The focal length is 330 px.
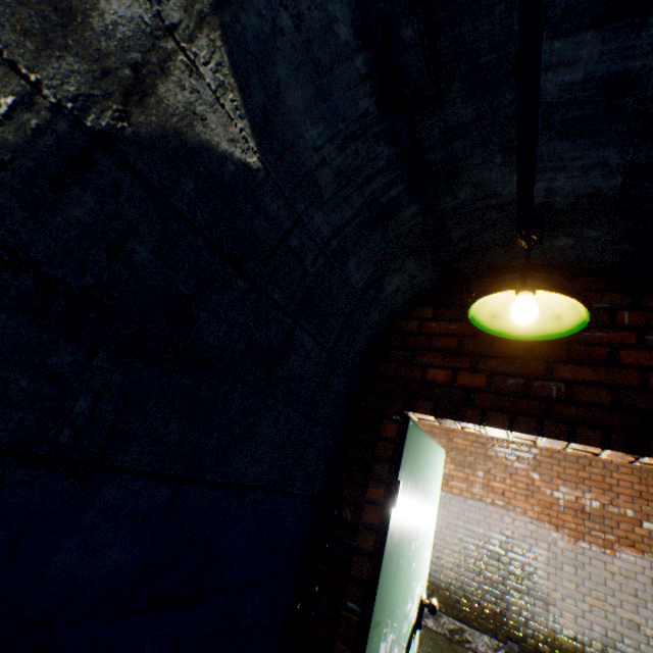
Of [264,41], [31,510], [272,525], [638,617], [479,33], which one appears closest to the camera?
[31,510]

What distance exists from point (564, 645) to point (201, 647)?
18.7 ft

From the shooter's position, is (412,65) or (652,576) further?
(652,576)

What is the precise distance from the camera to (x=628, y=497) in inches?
181

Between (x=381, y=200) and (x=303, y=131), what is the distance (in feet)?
1.56

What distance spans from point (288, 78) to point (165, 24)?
345mm

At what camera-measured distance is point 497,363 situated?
167 cm

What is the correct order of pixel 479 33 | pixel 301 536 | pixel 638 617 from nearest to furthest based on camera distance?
pixel 479 33, pixel 301 536, pixel 638 617

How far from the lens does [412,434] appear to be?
1.87 m

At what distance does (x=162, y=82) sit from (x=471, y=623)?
6827mm

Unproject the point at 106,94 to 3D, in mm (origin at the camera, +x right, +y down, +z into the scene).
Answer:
(-500, -528, 742)

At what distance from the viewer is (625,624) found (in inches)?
163

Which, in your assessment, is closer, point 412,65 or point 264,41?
point 264,41

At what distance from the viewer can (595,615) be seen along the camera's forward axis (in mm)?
4277

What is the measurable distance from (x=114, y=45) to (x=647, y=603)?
276 inches

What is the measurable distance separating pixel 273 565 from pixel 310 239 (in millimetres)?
1394

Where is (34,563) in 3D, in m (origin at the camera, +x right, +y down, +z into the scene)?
(-0.63, 0.51, 0.70)

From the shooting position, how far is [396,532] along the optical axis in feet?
5.60

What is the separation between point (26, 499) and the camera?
0.68 metres

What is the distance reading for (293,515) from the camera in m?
1.50

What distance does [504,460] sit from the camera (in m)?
5.43

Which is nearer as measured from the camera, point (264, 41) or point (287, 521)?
point (264, 41)

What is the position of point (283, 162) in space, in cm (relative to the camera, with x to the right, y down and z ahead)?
(-15, -57, 113)
